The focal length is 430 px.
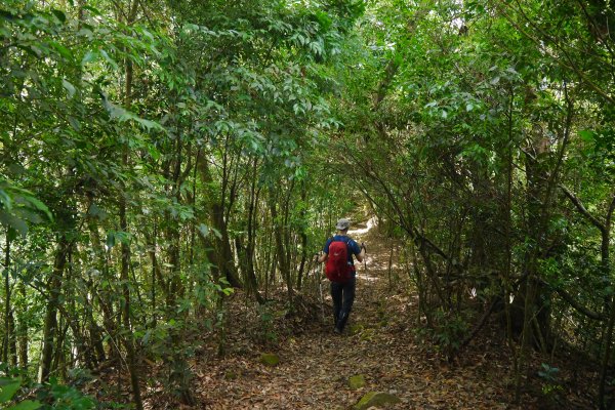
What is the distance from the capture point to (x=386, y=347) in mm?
6531

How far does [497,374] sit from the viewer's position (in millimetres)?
5031

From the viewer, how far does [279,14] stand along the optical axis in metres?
4.82

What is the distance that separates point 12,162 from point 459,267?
5234 mm

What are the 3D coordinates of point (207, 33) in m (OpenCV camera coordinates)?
(-1.02, -1.76, 4.39)

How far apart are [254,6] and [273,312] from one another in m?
5.04

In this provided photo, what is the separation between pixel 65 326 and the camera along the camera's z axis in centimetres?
564

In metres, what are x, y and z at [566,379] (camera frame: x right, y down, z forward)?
(2.85, 1.93, 4.74)

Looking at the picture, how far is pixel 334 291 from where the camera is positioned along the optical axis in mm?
7539

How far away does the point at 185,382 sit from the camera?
4594 mm

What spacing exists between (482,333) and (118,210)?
487 cm

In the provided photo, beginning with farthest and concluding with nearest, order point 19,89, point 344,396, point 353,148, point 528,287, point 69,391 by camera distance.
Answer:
point 353,148
point 344,396
point 528,287
point 19,89
point 69,391

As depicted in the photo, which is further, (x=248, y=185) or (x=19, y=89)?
(x=248, y=185)

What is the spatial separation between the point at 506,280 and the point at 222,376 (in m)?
3.75

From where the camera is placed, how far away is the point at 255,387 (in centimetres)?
556

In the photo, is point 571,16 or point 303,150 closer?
point 571,16

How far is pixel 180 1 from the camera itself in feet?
15.7

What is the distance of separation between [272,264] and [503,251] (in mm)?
5602

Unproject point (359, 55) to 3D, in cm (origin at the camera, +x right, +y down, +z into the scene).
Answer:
(93, -268, 773)

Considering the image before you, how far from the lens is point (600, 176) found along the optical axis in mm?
4195

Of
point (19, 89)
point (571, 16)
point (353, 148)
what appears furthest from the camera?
point (353, 148)

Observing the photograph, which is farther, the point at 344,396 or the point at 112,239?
the point at 344,396

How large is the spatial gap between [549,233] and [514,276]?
667 millimetres
